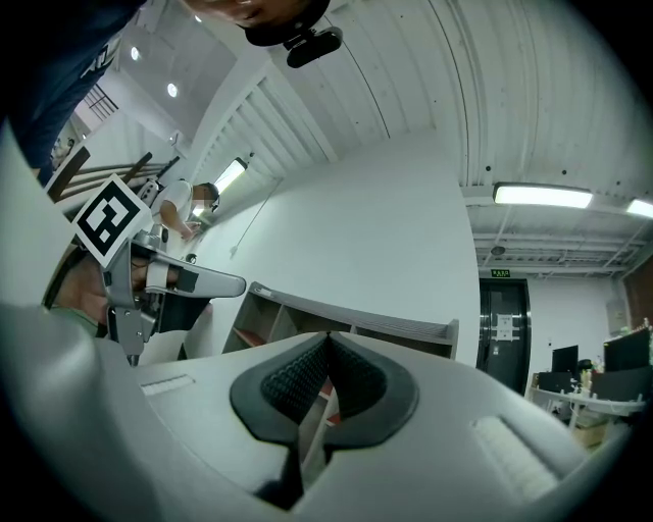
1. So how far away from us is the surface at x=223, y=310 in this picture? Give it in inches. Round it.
About 42 inches.
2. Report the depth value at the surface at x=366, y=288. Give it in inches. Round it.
About 23 inches.
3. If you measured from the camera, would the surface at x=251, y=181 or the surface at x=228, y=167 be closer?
The surface at x=228, y=167.
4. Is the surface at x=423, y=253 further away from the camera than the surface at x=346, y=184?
No.
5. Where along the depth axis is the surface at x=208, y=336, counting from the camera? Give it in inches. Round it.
About 39 inches.
